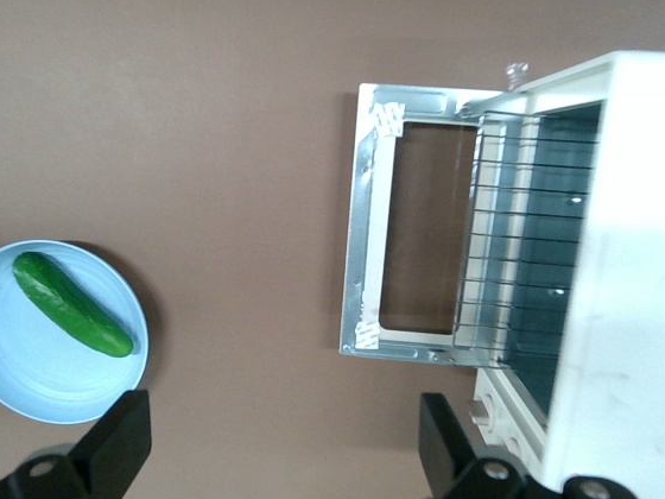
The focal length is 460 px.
Q: Depth of the surface at <498, 26> from the viewer?
1) 47.3 cm
2) 25.6 cm
A: 1) 47.3 cm
Q: Between the surface at <17, 478> and the surface at <520, 215>, what's the distance?
1) 46.3 cm
2) 25.4 cm
3) 14.0 cm
4) 84.4 cm
A: 1) 46.3 cm
Q: What is the depth separation between the surface at <460, 475> and the surface at <92, 145>, the farther of the two?
1) 40.5 cm
2) 177.6 cm
3) 84.9 cm
A: 1) 40.5 cm
